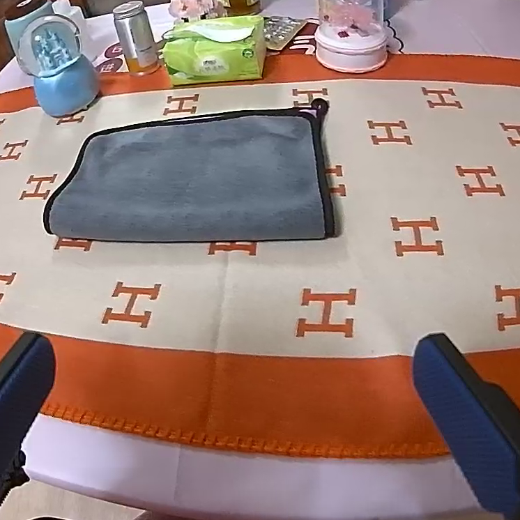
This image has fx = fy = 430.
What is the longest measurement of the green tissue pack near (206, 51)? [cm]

14.6 cm

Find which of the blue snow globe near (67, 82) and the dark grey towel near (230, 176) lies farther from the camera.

the blue snow globe

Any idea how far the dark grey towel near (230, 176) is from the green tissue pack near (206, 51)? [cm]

21.5 cm

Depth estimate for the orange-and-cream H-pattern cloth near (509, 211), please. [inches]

14.7 in

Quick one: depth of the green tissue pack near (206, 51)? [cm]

55.5 cm

